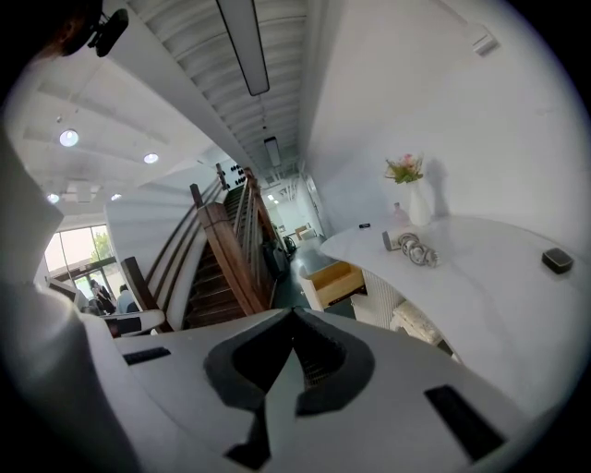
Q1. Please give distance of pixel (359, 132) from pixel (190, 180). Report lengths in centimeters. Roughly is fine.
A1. 370cm

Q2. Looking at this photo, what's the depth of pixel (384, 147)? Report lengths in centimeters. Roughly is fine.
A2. 70cm

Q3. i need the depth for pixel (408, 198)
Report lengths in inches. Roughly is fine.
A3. 27in

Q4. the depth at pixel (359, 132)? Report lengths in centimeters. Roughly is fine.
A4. 84cm

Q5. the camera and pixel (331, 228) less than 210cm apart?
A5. Nope

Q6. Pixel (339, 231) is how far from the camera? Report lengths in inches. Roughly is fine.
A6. 95in

